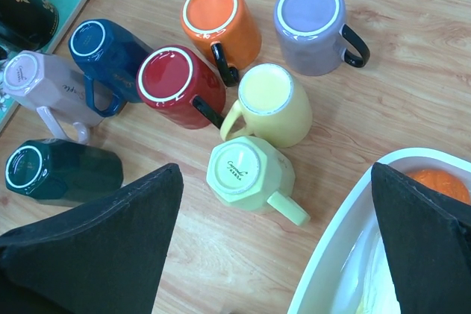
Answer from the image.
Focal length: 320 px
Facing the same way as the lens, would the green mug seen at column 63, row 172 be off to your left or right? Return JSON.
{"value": "left"}
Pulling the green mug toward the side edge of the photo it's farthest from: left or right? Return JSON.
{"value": "right"}
